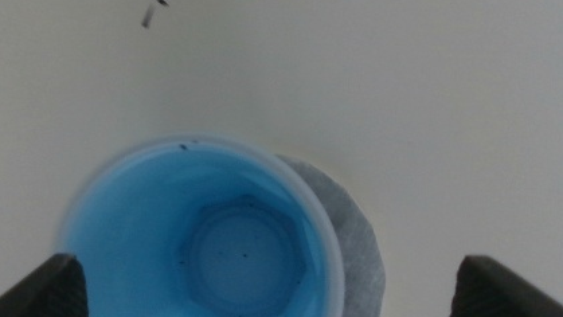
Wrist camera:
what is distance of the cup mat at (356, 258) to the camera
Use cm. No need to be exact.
21

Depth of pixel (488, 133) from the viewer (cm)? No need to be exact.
22

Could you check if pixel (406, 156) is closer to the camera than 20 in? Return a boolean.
true

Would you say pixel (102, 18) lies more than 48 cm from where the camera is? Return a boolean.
false

